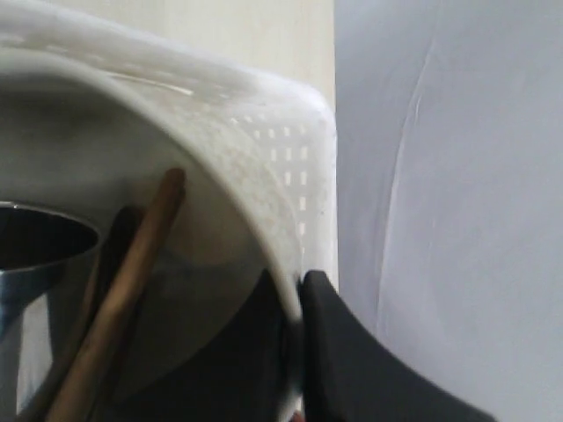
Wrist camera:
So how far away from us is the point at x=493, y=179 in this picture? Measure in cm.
53 cm
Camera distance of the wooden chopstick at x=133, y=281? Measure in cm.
13 cm
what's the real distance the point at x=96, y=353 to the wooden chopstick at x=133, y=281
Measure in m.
0.02 m
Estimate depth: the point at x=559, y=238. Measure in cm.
49 cm
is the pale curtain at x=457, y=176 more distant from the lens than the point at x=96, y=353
Yep
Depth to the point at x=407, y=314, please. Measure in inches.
24 in
